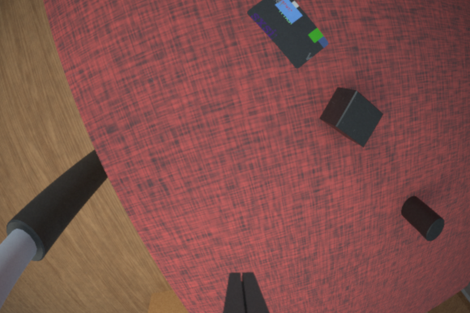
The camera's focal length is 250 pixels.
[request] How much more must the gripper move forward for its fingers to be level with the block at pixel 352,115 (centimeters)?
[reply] That'd be 15.2 cm.
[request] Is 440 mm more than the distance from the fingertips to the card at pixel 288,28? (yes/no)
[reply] Yes.
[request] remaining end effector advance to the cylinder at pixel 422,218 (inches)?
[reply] About 5.9 in.
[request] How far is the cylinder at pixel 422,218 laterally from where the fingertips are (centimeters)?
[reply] That's 30.0 cm to the right.
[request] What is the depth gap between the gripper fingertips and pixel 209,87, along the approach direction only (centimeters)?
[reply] 19.5 cm along the approach axis.
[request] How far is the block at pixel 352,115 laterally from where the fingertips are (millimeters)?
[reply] Looks like 130 mm to the right.
